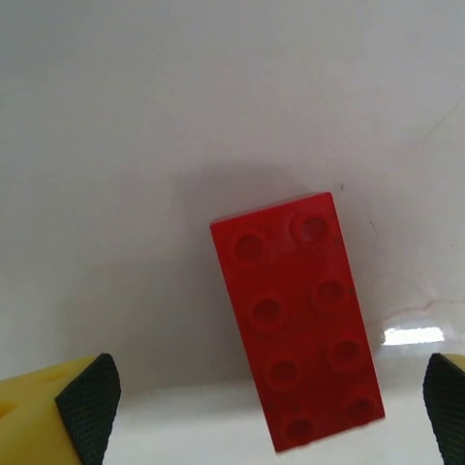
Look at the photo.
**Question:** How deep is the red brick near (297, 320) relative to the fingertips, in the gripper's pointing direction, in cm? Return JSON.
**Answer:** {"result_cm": 0.8}

